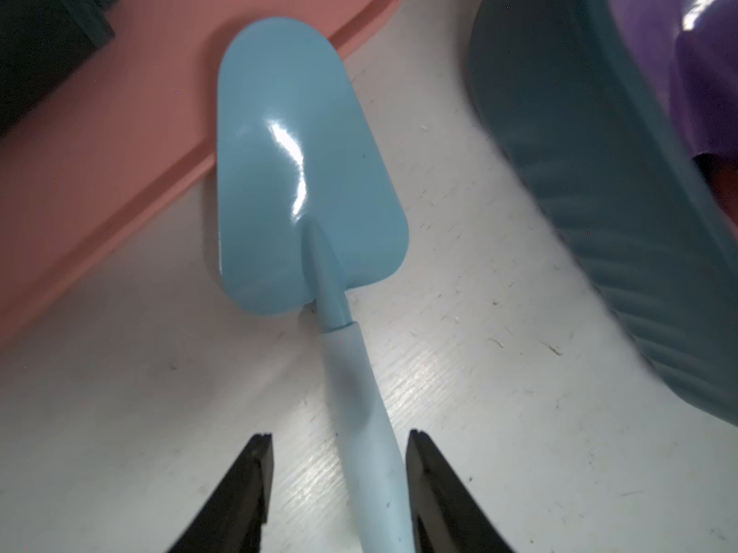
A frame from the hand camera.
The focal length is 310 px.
From where this photo was taken, how far away is the point at column 186, row 208? Use a full sentence.
In camera coordinates, the point at column 186, row 208 has a depth of 11.1 cm.
I'd like the distance from the camera to the point at column 526, row 423. Use a full sentence.
Looking through the camera, the point at column 526, row 423 is about 15.9 cm away.
How do the point at column 502, row 308 and the point at column 226, row 320 compare, which is closer to the camera? Use a full sentence.
Of the point at column 226, row 320 and the point at column 502, row 308, the one nearer the lens is the point at column 226, row 320.
distance camera the point at column 347, row 339
Use a full sentence.
The range from the camera to the point at column 347, row 339 is 11.4 cm.
